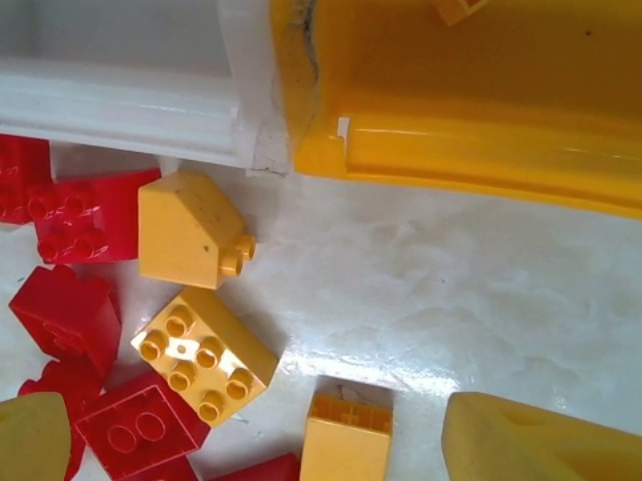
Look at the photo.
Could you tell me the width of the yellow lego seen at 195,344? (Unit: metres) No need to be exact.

0.05 m

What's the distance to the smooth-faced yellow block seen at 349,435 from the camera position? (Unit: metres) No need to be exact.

0.19 m

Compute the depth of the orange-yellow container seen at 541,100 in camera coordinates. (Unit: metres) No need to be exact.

0.16 m

